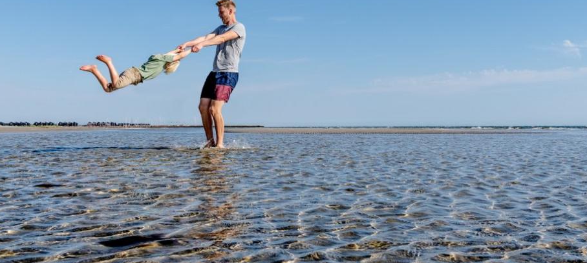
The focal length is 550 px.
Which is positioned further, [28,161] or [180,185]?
[28,161]

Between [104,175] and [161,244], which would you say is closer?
[161,244]

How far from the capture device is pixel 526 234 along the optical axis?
488 centimetres

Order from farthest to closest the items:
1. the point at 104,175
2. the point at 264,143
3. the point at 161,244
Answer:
the point at 264,143 → the point at 104,175 → the point at 161,244

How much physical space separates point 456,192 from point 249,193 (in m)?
2.84

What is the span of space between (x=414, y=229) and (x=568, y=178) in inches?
215

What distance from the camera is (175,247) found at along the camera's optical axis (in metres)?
4.34

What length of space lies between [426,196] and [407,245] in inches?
109

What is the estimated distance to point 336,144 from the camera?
21.1 metres

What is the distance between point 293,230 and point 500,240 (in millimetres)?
1795

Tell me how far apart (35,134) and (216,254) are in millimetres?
29578

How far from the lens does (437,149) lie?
17.8 metres

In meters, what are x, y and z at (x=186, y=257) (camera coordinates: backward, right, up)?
(-4.04, -0.77, -0.91)

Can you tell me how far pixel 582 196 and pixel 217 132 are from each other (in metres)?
10.2

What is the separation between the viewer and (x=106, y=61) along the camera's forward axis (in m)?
11.5

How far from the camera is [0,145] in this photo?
1759 cm

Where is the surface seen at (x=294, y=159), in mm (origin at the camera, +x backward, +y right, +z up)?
(-12899, 32, -651)

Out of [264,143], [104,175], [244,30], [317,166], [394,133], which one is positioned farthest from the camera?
[394,133]

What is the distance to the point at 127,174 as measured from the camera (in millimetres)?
9360

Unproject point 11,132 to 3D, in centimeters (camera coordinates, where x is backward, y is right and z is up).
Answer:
(-3377, -1692, -6)

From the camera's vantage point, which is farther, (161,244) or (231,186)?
(231,186)

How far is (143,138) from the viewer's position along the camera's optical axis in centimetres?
2686

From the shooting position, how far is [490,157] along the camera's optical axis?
14.2 metres
